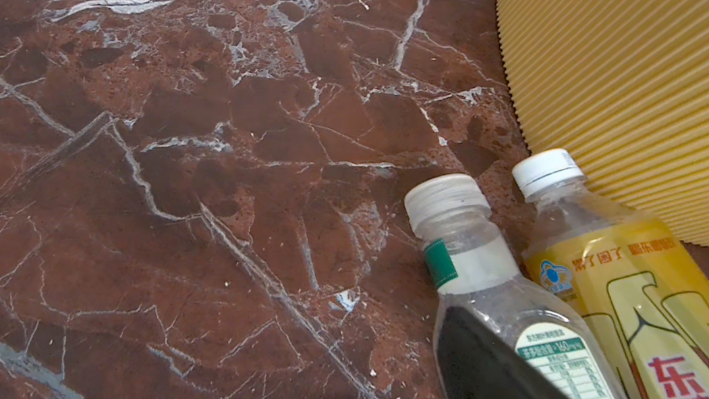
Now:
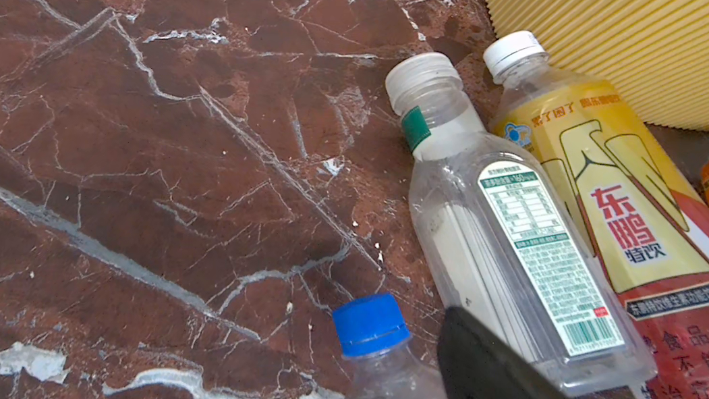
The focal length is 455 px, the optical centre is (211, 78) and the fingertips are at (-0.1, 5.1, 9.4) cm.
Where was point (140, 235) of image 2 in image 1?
[131, 389]
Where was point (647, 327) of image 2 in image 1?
out of view
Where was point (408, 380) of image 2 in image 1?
out of view
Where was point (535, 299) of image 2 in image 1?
out of view
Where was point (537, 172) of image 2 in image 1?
[582, 335]
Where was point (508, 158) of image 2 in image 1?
[549, 319]
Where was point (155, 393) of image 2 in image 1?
out of view
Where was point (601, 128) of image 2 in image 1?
[656, 283]
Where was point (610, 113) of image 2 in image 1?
[665, 263]
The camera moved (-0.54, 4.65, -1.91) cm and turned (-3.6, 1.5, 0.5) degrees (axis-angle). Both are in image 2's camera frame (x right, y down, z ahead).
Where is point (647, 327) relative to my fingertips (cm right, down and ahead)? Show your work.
In image 1: out of view, so can't triangulate
Depth ≈ 20.2 cm
Right of the camera ≈ 19.4 cm
Down from the camera ≈ 10.3 cm
From the fingertips = (right, down, depth) - fingertips = (19.4, 10.3, 20.2) - (-0.1, 5.1, 9.4) = (19.5, 5.2, 10.8) cm
Between the fingers? no
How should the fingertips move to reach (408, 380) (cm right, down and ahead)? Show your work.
In image 1: out of view, so can't triangulate
Depth ≈ 19.2 cm
Right of the camera ≈ 8.3 cm
Down from the camera ≈ 11.9 cm
From the fingertips = (right, down, depth) - fingertips = (8.3, 11.9, 19.2) - (-0.1, 5.1, 9.4) = (8.4, 6.8, 9.8) cm
Between the fingers? no
